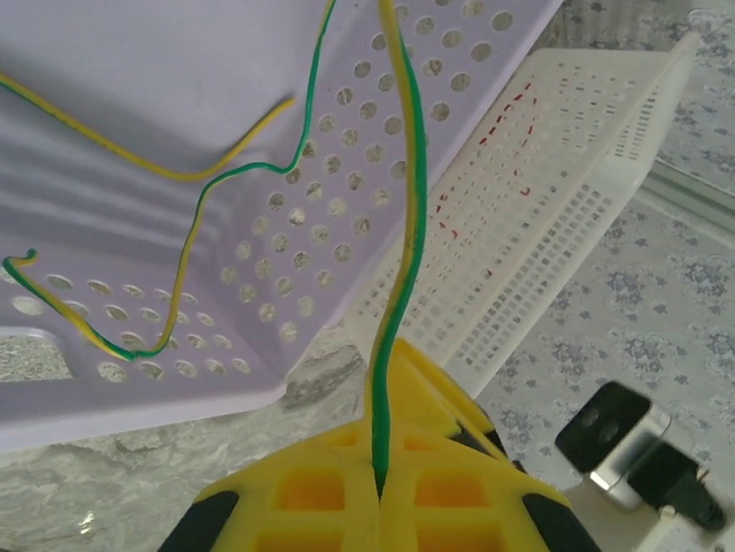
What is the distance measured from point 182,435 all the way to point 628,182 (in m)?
0.504

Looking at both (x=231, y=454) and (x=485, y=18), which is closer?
(x=485, y=18)

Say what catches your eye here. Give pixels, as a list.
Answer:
- green-yellow cable [414,207]

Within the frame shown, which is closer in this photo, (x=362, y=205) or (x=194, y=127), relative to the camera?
(x=194, y=127)

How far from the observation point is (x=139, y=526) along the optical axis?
13.88 inches

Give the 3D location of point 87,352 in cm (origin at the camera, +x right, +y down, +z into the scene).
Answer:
(-9.4, 2.5, 14.7)

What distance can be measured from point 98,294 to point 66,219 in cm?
3.1

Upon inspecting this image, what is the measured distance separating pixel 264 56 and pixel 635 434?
0.711 ft

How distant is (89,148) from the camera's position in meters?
0.161

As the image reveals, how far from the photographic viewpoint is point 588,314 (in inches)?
23.24

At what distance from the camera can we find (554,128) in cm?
31.5

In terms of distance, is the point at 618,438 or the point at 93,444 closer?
the point at 618,438

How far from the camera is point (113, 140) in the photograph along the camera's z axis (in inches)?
6.51

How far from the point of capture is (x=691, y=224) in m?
0.551

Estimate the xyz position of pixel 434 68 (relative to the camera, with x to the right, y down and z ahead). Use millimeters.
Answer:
(29, -97, 208)

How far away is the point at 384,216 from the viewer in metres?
0.209

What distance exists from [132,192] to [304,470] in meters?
0.156

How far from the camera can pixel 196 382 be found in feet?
0.556
